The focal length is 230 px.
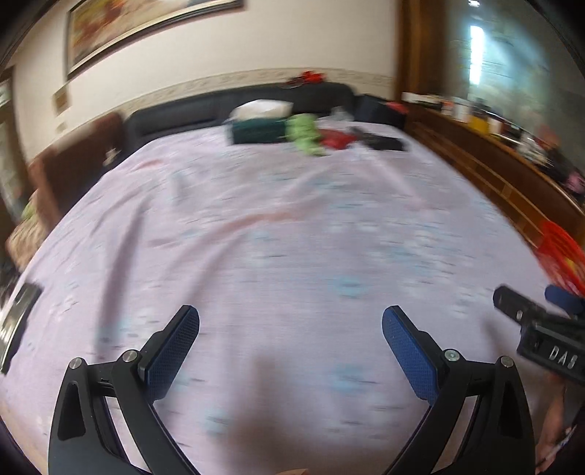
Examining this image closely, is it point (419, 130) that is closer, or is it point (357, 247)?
point (357, 247)

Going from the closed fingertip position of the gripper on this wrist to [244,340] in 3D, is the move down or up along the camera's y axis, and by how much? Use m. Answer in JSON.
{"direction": "down", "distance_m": 0.037}

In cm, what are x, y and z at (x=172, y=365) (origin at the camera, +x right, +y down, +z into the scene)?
(-4.9, 5.0, 7.3)

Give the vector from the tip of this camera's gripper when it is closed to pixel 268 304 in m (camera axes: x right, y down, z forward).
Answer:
(-0.018, 0.015, 0.048)

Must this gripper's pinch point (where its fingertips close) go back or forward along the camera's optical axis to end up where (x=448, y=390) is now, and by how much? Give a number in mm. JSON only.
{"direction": "back", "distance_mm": 86}

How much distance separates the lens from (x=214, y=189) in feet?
1.065

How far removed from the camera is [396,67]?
1083 mm

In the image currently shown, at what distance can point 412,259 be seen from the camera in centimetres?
21.3

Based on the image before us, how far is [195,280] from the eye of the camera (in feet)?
0.638

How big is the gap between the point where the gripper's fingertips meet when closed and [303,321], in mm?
46

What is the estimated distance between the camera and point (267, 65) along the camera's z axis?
1287 mm

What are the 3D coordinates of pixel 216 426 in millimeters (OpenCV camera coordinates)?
(-48, 118, 103)

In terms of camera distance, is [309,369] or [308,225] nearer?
[309,369]

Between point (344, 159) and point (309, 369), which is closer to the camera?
point (309, 369)

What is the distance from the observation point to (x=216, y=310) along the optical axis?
0.566 ft

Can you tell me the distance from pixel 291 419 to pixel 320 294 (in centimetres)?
10.5

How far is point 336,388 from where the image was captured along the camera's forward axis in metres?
0.126

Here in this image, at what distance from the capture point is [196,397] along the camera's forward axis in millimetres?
117

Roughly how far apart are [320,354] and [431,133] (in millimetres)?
1206

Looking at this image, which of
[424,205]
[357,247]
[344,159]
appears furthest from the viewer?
[344,159]

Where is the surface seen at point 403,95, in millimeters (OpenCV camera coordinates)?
(769, -1019, 1159)

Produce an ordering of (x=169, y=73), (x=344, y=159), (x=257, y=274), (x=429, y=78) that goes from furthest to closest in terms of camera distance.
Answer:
(x=169, y=73) > (x=429, y=78) > (x=344, y=159) > (x=257, y=274)

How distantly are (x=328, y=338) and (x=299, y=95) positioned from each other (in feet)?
5.116

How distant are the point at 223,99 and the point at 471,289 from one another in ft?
5.390

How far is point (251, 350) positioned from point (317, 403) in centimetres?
6.1

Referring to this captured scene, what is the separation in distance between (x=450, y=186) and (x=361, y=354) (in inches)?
14.83

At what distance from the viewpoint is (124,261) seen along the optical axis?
20.6 cm
